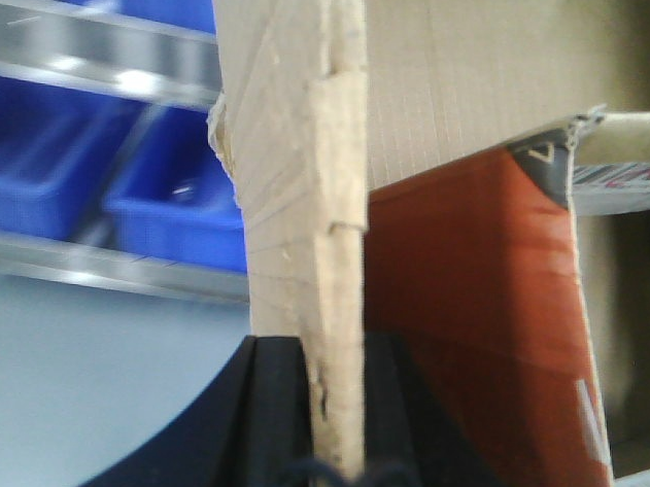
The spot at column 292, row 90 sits 9.6 cm from the camera.
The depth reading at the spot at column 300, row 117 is 9.1 cm.
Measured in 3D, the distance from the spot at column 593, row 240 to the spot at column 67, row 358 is 97.4 cm.
